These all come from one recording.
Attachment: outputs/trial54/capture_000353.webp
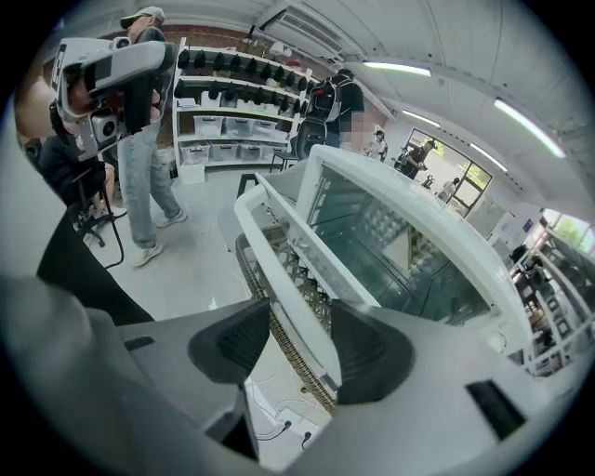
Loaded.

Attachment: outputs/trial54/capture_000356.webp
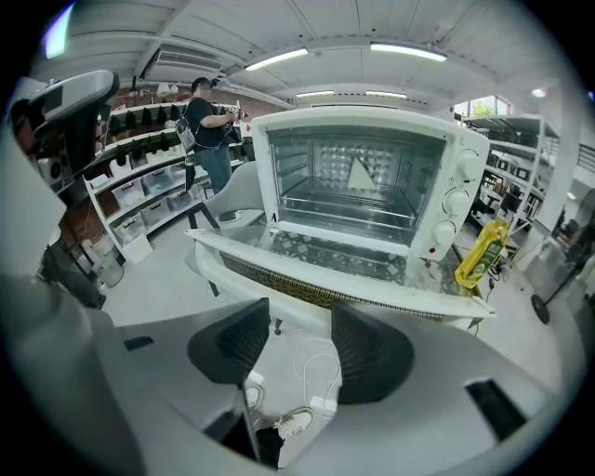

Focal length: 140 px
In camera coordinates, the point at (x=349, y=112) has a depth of 16.8 cm.
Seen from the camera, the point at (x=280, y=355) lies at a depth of 62.1 cm.
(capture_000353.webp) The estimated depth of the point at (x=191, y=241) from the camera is 107.6 cm.
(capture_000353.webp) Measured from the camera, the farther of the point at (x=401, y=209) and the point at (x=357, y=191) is the point at (x=357, y=191).
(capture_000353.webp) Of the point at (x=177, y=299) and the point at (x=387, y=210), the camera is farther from the point at (x=177, y=299).
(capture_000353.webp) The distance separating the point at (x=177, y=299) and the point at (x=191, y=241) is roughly 54.2 cm.
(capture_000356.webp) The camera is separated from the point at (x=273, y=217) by 35.4 cm.
